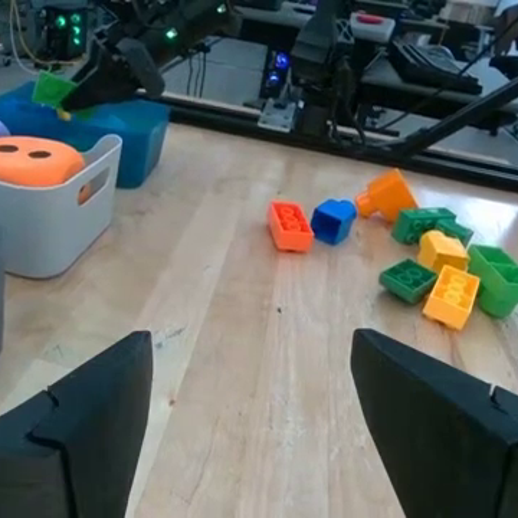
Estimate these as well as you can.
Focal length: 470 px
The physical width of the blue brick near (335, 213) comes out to 41 mm.
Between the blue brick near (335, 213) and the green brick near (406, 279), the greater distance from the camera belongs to the blue brick.
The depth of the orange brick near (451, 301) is 385 mm.
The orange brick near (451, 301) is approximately 34 mm in width.
